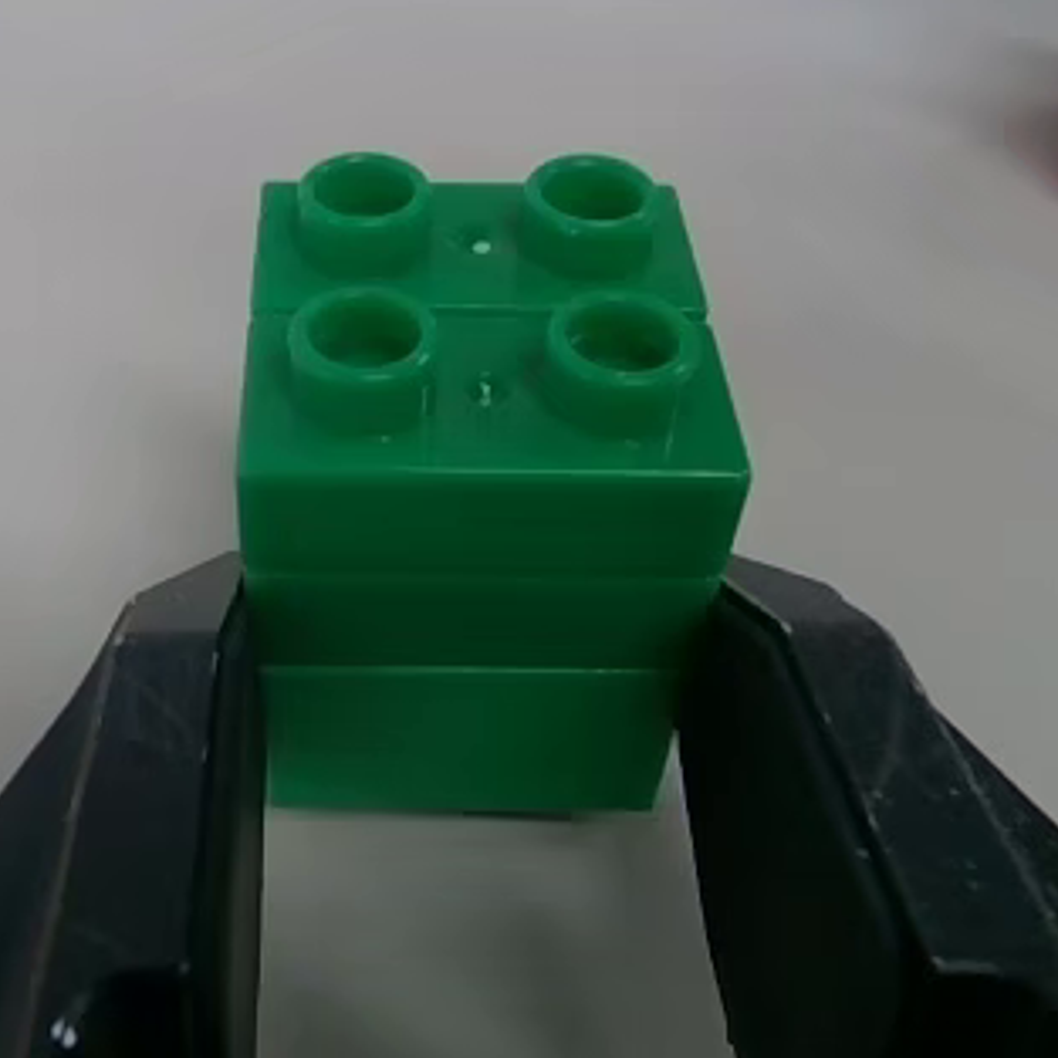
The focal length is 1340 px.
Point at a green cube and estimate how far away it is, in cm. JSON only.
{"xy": [488, 474], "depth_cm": 8.1}
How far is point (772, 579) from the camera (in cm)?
9.2
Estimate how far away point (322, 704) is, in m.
0.100
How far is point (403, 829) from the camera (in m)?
0.101
